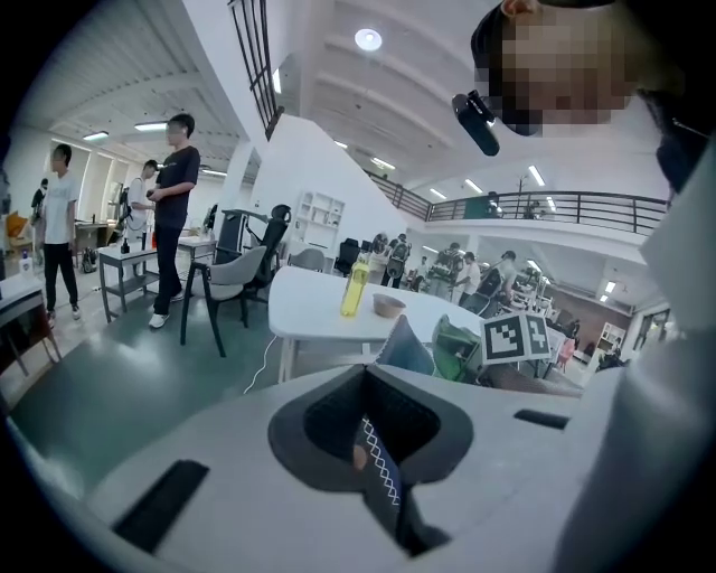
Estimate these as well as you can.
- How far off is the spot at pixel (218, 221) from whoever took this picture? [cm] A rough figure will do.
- about 209 cm
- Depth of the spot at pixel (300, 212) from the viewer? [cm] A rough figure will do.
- about 302 cm
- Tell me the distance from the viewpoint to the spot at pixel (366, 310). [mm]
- about 509 mm
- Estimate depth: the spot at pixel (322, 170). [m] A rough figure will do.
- about 2.99 m
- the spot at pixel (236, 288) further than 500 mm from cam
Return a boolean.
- true
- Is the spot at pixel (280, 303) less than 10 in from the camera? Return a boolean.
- false
